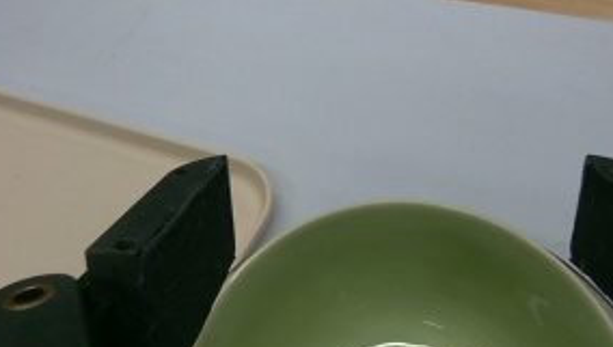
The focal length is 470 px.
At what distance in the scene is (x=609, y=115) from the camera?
26.7 centimetres

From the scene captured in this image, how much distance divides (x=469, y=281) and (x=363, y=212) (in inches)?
1.84

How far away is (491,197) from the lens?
0.24 meters

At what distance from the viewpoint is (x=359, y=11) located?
381 millimetres

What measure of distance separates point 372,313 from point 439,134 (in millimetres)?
133

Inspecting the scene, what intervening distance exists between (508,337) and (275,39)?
27.9 centimetres

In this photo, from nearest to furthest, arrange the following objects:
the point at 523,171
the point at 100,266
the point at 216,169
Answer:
1. the point at 100,266
2. the point at 216,169
3. the point at 523,171

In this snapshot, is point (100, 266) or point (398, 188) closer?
point (100, 266)

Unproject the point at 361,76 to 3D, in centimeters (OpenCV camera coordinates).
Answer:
(3.9, -6.8, 32.3)

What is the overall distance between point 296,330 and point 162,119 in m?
0.20

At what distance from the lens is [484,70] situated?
31.2 cm

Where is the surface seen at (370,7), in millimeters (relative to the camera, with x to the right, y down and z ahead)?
(54, -140, 385)

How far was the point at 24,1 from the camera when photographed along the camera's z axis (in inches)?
18.15

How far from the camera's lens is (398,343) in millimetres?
184

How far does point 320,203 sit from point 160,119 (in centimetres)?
13.1

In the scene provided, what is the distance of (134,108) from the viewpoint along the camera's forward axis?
0.33 meters

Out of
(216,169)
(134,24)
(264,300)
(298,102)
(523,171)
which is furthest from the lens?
(134,24)

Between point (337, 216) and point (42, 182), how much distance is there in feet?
0.68

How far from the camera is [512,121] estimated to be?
274 millimetres

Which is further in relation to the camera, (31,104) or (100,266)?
(31,104)

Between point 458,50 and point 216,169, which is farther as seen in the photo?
point 458,50

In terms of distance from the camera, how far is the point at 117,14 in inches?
16.71

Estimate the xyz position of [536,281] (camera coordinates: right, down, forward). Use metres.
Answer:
(0.074, 0.035, 0.145)
